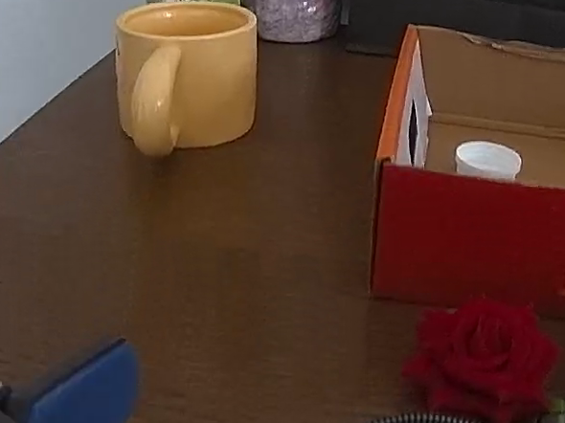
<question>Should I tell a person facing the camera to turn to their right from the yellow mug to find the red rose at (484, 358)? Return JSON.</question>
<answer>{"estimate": "no"}</answer>
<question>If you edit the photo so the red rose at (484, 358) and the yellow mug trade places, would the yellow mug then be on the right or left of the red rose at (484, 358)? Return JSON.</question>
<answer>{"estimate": "right"}</answer>
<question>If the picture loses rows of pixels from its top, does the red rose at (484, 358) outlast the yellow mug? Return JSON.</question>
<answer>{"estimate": "yes"}</answer>
